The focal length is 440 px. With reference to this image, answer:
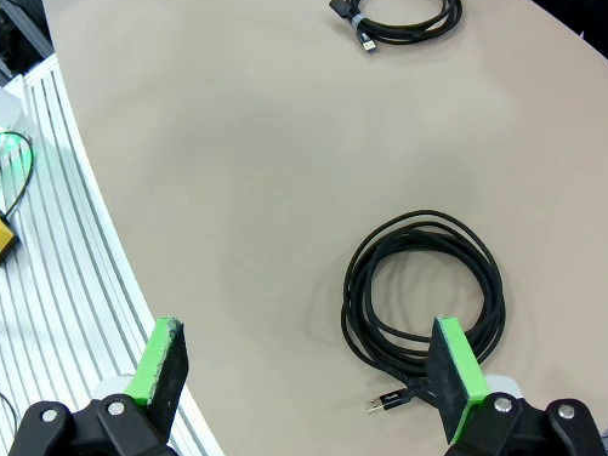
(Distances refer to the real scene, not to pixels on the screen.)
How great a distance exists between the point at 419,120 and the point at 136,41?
0.428 m

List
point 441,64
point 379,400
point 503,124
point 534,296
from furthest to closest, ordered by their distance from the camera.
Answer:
point 441,64 > point 503,124 > point 534,296 > point 379,400

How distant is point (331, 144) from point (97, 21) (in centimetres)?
49.8

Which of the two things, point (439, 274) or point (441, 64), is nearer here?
point (439, 274)

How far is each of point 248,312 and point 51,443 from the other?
0.317m

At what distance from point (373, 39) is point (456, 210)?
23.9 centimetres

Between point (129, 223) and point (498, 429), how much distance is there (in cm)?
43.9

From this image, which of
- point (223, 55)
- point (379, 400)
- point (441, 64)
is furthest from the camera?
point (223, 55)

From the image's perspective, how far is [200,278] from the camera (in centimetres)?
41.1

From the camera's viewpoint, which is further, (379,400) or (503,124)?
(503,124)

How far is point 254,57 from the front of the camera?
0.512 metres

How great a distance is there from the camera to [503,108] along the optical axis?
0.422m

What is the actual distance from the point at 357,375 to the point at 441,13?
1.352ft

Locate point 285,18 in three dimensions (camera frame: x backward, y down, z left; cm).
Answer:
(-53.2, -27.5, 2.3)

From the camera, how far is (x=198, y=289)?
40.7 centimetres

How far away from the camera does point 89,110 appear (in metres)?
0.539

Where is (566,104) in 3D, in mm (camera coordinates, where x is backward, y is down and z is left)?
(-409, -134, -289)

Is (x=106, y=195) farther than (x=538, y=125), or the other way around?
(x=106, y=195)

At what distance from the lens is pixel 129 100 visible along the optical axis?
20.77 inches

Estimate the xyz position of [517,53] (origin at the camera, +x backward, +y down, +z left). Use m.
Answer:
(-0.446, -0.203, -0.253)

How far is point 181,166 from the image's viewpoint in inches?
18.37

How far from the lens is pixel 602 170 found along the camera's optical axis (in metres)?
0.374

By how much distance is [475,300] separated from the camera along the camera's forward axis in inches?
14.02
